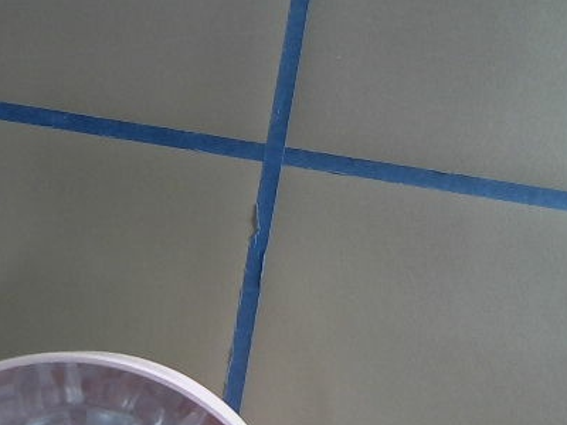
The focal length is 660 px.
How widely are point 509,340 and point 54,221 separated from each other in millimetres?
253

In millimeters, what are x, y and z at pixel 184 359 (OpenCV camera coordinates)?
(-54, 79, 359)

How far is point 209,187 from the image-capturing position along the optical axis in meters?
0.36

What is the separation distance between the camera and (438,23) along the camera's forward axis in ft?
1.16

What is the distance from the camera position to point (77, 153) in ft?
1.17

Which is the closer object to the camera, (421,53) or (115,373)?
(115,373)

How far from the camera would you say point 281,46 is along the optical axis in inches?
13.99

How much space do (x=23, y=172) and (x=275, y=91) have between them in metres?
0.15

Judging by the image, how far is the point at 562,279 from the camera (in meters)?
0.36

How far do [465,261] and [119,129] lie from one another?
20.0 cm

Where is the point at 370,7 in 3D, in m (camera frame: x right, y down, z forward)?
(0.048, -0.112, 0.355)

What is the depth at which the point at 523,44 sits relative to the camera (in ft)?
1.17

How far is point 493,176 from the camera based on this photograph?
14.04 inches

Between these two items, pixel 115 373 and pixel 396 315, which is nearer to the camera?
pixel 115 373

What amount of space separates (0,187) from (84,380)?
0.416 ft

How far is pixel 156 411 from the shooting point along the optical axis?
0.972 feet

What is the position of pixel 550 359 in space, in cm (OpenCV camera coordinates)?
(14.0, 7.7, 35.9)

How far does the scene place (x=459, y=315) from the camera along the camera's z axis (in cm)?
35.8

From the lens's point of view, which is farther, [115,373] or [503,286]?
[503,286]

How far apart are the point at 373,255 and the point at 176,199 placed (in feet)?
0.36

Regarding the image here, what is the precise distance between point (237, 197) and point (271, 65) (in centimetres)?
7.5
